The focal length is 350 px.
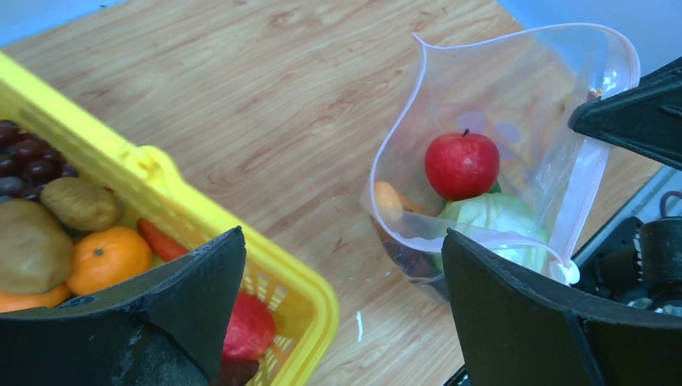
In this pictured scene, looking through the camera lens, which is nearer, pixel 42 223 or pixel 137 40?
pixel 42 223

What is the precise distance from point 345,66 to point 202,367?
1.658ft

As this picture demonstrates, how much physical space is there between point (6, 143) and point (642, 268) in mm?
688

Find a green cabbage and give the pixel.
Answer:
[495, 219]

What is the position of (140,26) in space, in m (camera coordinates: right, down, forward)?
(-0.313, -0.256, 0.520)

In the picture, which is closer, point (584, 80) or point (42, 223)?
point (584, 80)

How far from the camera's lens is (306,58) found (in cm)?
53.6

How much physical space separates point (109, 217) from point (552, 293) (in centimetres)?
38.5

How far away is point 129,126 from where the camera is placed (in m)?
0.462

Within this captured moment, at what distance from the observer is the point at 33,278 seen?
0.934 feet

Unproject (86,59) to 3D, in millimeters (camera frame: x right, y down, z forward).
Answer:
(-372, -195, 489)

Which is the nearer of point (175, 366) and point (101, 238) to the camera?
point (175, 366)

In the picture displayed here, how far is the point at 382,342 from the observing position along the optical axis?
16.07 inches

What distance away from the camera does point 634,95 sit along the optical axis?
0.553 feet

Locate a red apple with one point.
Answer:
(462, 165)

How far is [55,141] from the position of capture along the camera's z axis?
1.079 feet

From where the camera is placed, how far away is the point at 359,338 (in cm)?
40.7

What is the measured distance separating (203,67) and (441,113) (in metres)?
0.392

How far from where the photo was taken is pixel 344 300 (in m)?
0.419
